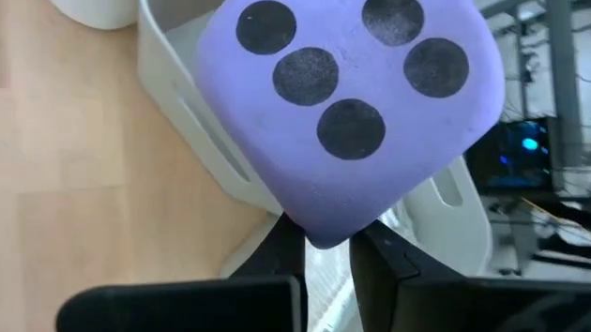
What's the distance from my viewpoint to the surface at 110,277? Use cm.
Around 16.7 centimeters.
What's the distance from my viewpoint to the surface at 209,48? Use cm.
Around 8.3 centimeters.
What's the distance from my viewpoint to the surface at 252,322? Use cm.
Around 3.6 centimeters.
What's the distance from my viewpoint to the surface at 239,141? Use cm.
Around 8.0 centimeters.
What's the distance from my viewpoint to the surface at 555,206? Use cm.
Around 201.3 centimeters.
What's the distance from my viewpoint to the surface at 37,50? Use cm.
Around 15.5 centimeters.
